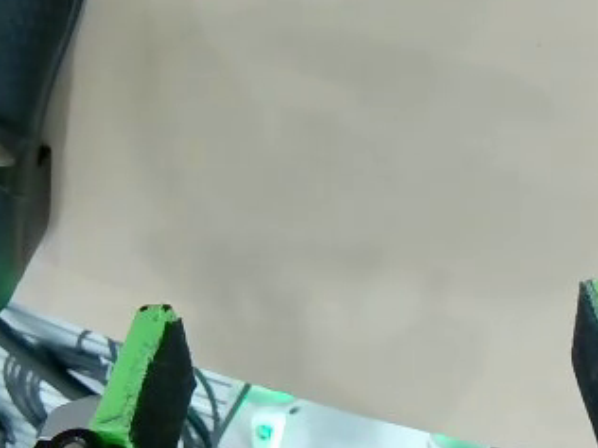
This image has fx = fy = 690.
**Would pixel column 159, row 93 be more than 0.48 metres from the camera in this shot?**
nope

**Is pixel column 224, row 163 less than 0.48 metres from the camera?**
yep

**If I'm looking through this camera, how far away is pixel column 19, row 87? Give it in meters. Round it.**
roughly 0.23 metres

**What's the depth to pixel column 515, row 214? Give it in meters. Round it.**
roughly 0.27 metres

